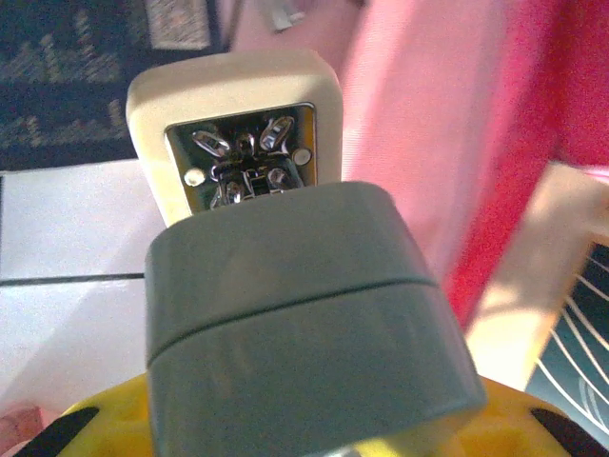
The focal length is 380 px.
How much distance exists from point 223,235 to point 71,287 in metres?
0.18

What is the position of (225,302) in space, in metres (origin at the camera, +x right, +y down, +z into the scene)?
(-0.012, 0.011, 0.058)

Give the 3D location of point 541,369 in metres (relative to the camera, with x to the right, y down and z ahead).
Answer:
(0.330, 0.192, 0.514)

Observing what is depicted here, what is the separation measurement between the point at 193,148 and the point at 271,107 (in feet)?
0.08

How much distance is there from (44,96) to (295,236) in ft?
0.51

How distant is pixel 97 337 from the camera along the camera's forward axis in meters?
0.23

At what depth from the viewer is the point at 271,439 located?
4.8 centimetres

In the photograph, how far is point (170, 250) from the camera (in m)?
0.07

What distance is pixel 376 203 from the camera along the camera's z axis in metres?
0.07

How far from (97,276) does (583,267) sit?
548mm

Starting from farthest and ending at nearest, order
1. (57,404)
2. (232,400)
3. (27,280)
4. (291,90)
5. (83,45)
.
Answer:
1. (57,404)
2. (27,280)
3. (83,45)
4. (291,90)
5. (232,400)

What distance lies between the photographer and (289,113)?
104 mm

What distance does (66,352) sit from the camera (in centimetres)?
21.7

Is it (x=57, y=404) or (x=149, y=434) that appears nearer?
(x=149, y=434)

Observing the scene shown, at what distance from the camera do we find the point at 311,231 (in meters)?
0.06

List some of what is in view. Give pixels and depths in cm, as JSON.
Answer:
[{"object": "grey-blue case", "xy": [304, 333], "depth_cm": 5.5}]

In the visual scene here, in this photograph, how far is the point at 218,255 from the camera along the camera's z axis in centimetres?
6.3

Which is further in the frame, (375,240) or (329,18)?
(329,18)
